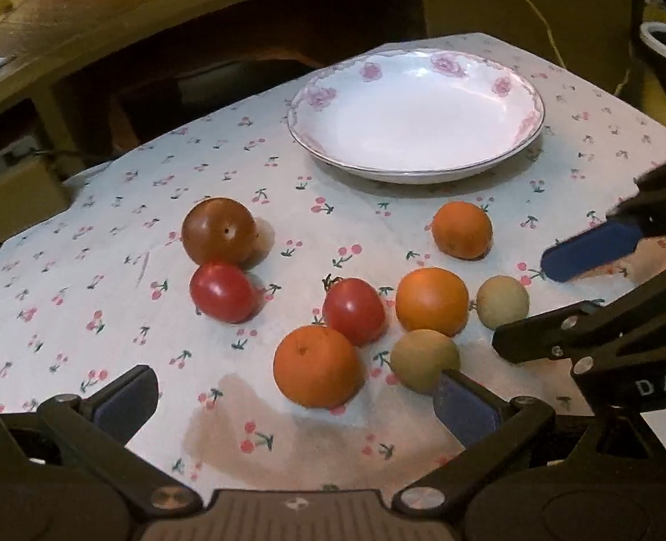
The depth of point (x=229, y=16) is 16.9 inches.
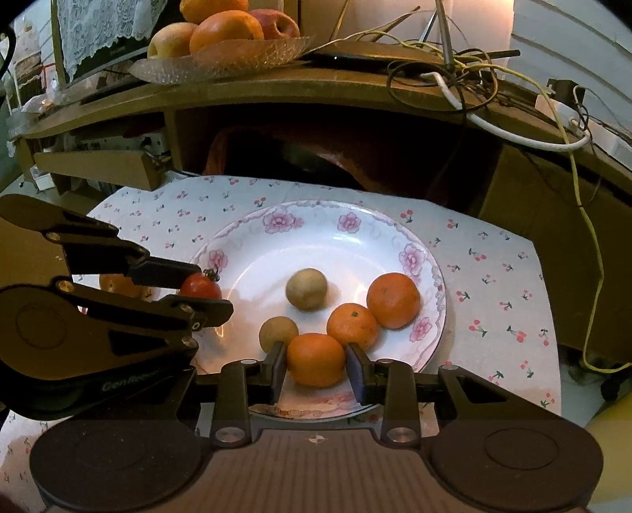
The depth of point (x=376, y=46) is 13.2 inches.
